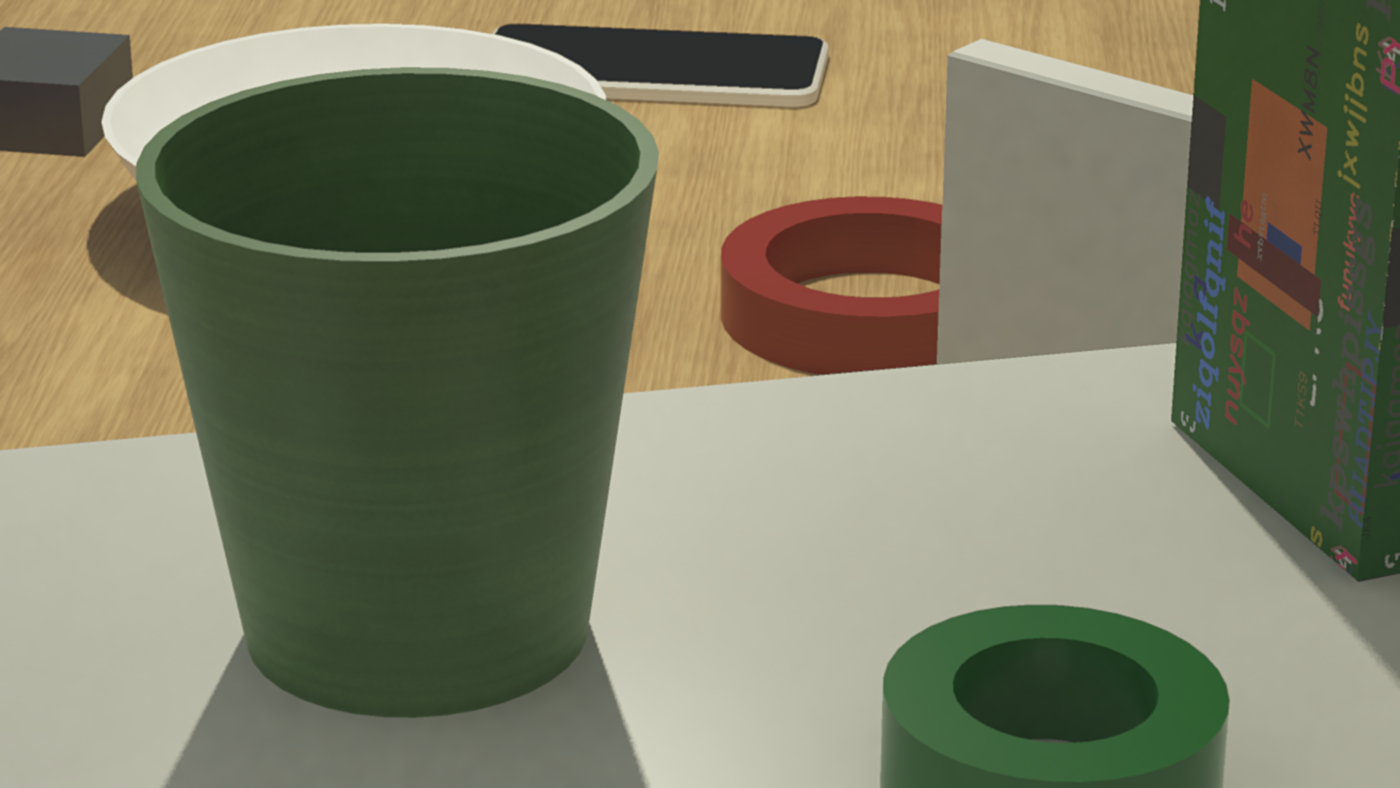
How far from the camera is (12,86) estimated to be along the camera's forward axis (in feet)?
4.39

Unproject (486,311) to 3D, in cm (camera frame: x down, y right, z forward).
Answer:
(-1.3, -3.2, 51.2)

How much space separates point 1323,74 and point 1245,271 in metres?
0.05

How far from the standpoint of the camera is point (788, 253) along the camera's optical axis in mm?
1226

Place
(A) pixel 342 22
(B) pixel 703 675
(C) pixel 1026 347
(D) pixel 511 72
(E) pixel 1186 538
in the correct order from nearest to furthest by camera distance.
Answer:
1. (B) pixel 703 675
2. (E) pixel 1186 538
3. (C) pixel 1026 347
4. (D) pixel 511 72
5. (A) pixel 342 22

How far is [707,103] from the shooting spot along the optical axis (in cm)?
140.0

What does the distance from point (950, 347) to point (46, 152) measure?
0.58 metres

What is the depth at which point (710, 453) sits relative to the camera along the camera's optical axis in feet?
2.10

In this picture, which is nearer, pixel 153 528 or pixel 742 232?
pixel 153 528

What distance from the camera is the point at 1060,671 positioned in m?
0.54

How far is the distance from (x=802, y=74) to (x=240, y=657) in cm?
86.8

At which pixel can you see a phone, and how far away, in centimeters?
(688,63), 142.2 centimeters

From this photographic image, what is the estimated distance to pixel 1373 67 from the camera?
0.56m

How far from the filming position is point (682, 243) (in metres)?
1.27

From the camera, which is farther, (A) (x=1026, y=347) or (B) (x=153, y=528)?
(A) (x=1026, y=347)

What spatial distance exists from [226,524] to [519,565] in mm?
50

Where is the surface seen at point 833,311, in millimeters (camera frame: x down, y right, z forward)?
(-28, 46, 1155)

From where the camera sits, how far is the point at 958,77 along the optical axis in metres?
0.84
